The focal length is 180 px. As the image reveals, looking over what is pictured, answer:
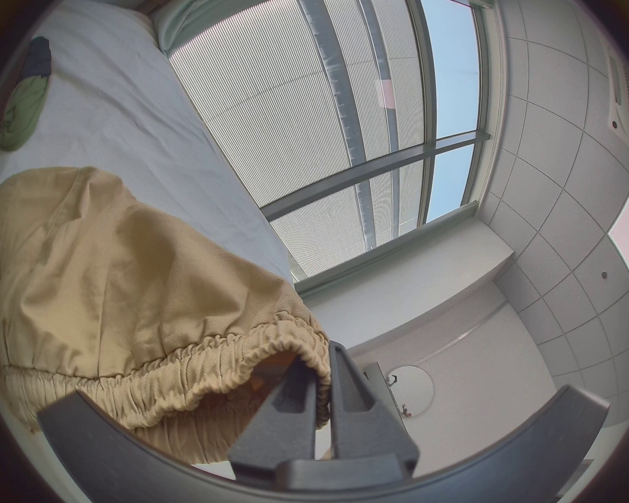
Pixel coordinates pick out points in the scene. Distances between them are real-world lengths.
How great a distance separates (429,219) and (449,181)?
56.4 cm

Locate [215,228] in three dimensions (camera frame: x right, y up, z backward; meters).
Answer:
(-0.352, 0.082, -0.586)

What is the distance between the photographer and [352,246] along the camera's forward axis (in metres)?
1.965

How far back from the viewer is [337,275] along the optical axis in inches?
79.23

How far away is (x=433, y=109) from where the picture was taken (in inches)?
42.28

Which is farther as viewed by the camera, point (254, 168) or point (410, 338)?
point (410, 338)

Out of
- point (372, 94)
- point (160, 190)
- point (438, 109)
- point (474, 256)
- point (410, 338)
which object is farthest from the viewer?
point (410, 338)

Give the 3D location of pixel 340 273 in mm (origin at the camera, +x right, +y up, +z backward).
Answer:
(296, -243, -1999)

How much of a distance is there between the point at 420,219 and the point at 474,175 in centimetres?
104.5

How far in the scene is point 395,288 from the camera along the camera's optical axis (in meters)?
1.868

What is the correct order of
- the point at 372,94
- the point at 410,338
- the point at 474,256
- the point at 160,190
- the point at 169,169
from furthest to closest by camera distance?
the point at 410,338 → the point at 474,256 → the point at 372,94 → the point at 169,169 → the point at 160,190

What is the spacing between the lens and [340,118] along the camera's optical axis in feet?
3.606

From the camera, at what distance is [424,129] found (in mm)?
1280

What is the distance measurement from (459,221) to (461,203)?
32.7 centimetres

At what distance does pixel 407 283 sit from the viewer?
1.854 meters

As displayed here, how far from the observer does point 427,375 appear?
173.3cm

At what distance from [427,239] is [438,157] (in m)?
1.018

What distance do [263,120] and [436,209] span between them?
2.218 m

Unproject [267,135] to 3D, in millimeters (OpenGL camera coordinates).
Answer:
(-321, 782, -1052)

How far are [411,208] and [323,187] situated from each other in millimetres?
1152

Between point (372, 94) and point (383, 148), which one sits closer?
point (372, 94)

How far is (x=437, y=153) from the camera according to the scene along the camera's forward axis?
1333 mm

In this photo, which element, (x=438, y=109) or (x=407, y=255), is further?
(x=407, y=255)
